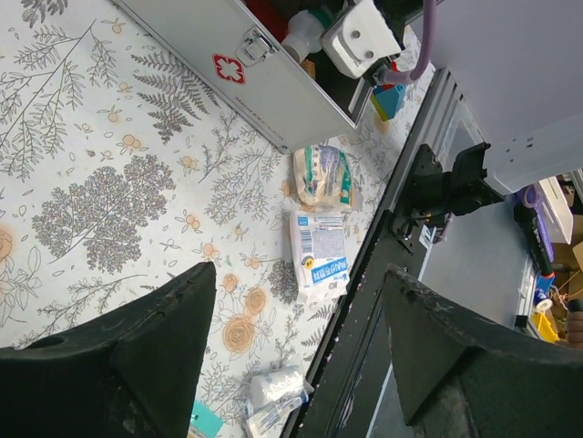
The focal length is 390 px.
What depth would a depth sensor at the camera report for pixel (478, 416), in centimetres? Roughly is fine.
7

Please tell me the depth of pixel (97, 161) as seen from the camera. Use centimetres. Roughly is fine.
36

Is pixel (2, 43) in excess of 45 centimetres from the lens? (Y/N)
N

